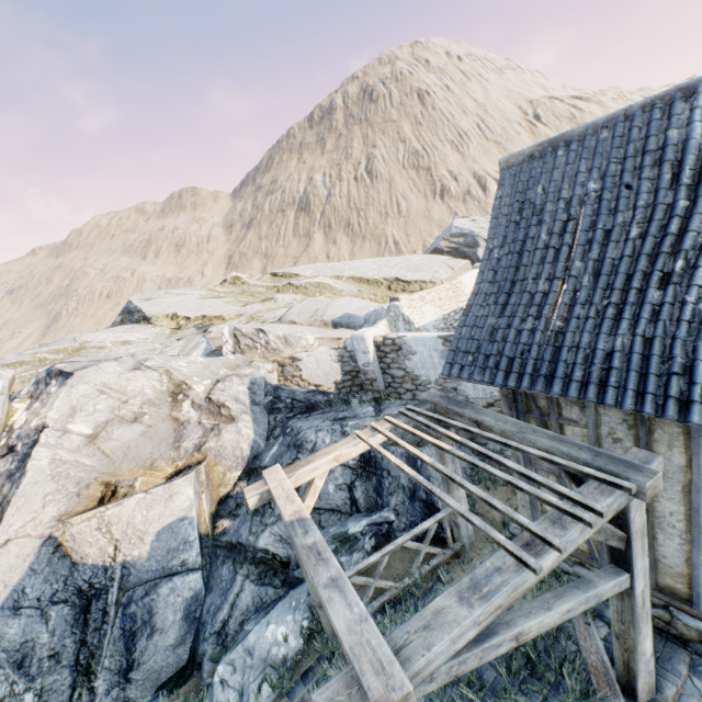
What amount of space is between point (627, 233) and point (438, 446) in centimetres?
347

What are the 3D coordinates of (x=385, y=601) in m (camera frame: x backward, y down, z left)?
(-5.80, 4.14, -0.57)

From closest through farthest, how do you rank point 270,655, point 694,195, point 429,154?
point 694,195 → point 270,655 → point 429,154

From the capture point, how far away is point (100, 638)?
589 centimetres

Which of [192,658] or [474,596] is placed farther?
[192,658]

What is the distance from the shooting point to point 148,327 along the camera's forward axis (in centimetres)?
1739

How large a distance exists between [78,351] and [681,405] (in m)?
19.3

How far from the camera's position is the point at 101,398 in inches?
334

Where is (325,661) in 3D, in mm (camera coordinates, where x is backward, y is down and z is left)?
(-5262, 4662, 386)

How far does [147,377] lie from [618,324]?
10128 mm

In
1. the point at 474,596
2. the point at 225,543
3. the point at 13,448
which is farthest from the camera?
the point at 13,448

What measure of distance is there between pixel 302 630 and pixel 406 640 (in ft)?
13.7

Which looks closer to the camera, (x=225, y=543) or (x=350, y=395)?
(x=225, y=543)

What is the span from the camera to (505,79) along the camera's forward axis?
240ft

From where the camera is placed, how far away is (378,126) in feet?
228

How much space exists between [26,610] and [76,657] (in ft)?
3.68

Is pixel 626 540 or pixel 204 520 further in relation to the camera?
pixel 204 520

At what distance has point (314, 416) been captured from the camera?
9250mm

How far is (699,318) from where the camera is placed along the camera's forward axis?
3.48 m

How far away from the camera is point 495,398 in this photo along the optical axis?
9.07 meters

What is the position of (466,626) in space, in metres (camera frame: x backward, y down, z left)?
(-2.43, 1.91, -0.80)

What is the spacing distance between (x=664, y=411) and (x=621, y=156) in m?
3.40

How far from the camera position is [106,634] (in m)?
5.94
